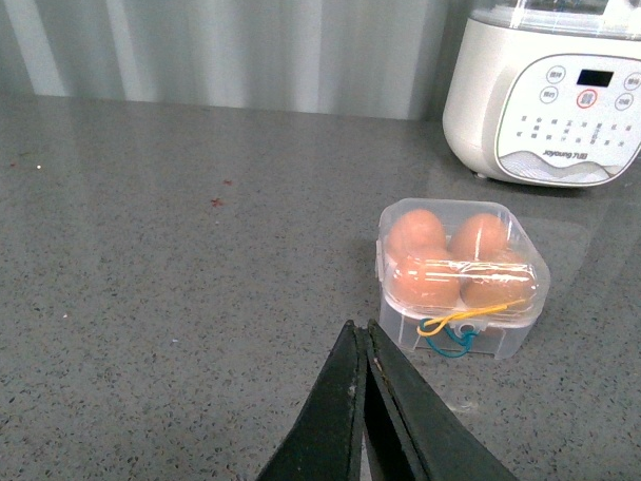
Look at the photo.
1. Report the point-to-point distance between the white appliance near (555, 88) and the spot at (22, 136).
65.0 centimeters.
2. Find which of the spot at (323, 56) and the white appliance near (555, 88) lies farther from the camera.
The spot at (323, 56).
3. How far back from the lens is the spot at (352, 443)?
6.2 centimeters.
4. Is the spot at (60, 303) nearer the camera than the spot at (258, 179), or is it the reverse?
The spot at (60, 303).
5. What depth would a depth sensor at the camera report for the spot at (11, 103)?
69.7 centimeters.
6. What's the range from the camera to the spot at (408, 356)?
26.7 centimeters.
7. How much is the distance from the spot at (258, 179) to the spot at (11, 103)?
52.2 centimeters.
